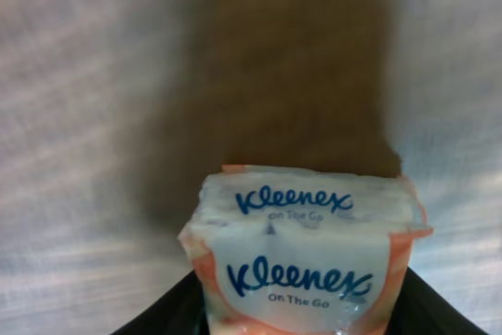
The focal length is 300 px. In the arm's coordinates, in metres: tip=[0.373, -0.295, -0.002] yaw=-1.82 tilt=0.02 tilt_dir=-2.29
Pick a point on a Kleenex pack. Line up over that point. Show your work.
Kleenex pack: at (305, 261)
Going straight down, the gripper lands at: (293, 268)
Error right in the image ≈ 0.003 m
Error up in the image ≈ 0.026 m
Image right, in the arm's axes = (cos(yaw), sin(yaw)) = (cos(-1.82), sin(-1.82)) = (-0.247, -0.969)
Image up, in the arm's axes = (-sin(yaw), cos(yaw)) = (0.969, -0.247)
Move = error right * image right + error up * image up = 0.003 * (-0.247, -0.969) + 0.026 * (0.969, -0.247) = (0.024, -0.009) m
Target = tip + move = (0.373, -0.295) + (0.024, -0.009) = (0.397, -0.304) m
Length of the move = sqrt(0.024^2 + (-0.009)^2) = 0.026 m
Lined up before the move (within 0.02 m)? 0.026 >= 0.02, so no
